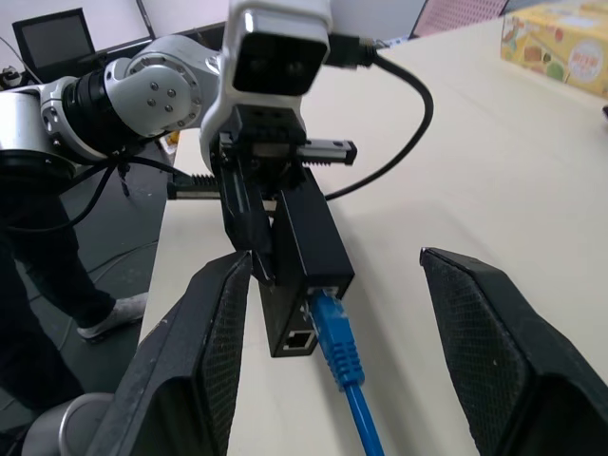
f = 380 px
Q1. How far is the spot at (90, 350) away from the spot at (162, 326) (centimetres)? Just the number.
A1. 117.9

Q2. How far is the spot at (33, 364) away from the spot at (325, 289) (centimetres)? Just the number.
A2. 98.3

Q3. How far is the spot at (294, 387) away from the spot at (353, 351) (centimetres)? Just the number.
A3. 10.5

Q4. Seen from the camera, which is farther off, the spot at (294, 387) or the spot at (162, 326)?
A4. spot at (294, 387)

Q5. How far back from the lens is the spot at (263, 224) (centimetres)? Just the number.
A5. 16.2

